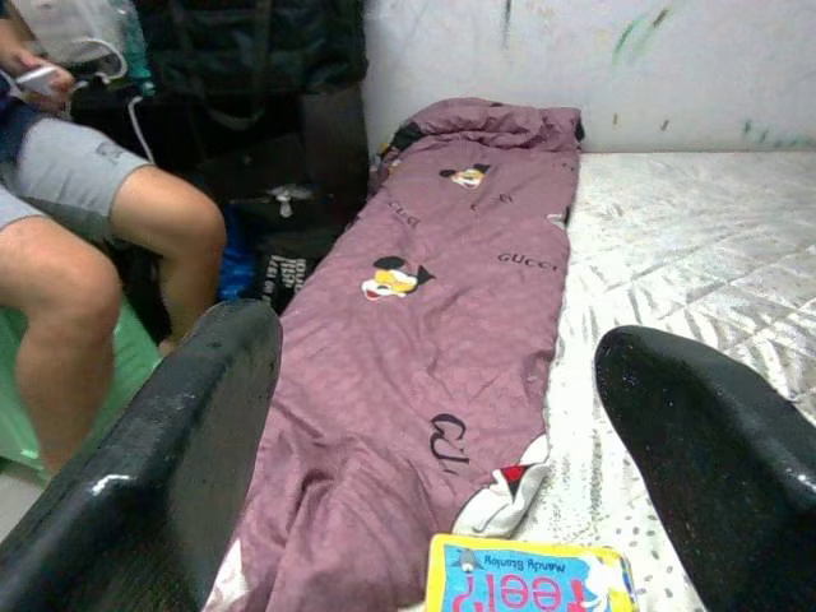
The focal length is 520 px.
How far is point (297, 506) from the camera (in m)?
0.436
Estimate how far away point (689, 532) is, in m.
0.075
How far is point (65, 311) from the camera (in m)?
0.710
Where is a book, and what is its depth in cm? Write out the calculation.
Location: (531, 582)
Edges: (427, 573), (630, 573)
Size in the image = 630 - 427 = 203 px
Physical size ≈ 16.8 cm
Depth = focal length * physical size / size in the image = 520 * 16.8 / 203 = 43.0 cm
